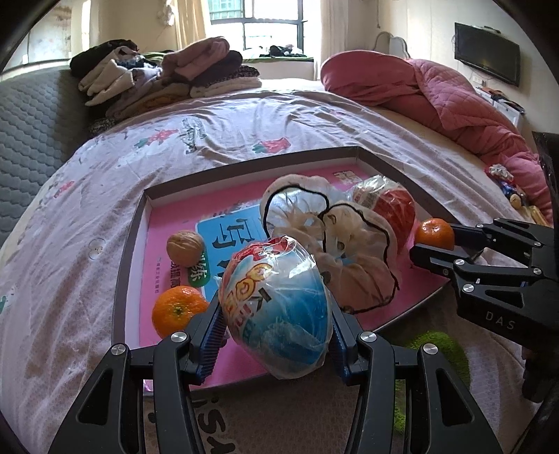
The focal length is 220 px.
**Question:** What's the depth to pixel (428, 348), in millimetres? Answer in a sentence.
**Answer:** Pixel (428, 348) appears at a camera distance of 61 mm.

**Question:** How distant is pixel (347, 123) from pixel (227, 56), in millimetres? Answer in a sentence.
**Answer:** Pixel (227, 56) and pixel (347, 123) are 846 mm apart.

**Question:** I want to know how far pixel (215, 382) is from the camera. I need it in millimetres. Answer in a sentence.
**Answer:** Relative to the camera, pixel (215, 382) sits at a depth of 110 mm.

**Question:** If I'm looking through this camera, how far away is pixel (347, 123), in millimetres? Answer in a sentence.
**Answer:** The photo places pixel (347, 123) at a depth of 432 mm.

